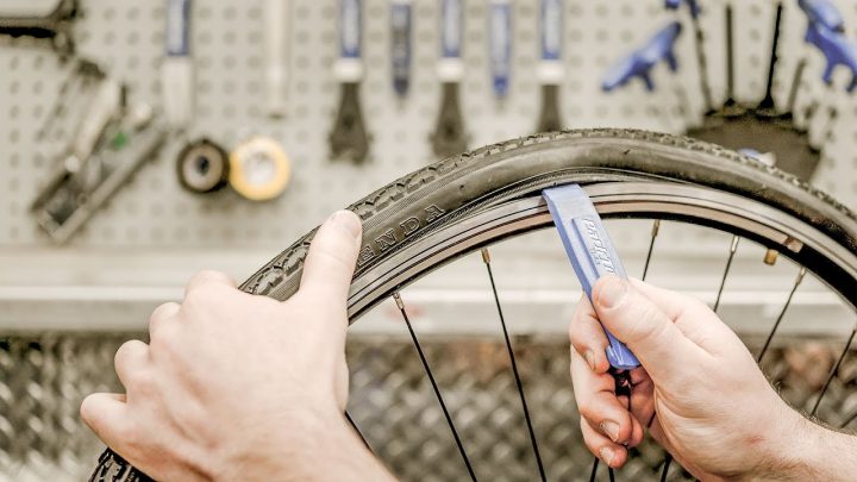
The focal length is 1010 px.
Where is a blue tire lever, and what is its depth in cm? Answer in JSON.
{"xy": [587, 251], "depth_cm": 58.1}
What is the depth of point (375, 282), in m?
0.59
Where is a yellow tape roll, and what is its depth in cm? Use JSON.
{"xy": [260, 169], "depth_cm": 104.5}
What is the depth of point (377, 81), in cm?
107.5
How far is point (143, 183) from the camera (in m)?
1.08
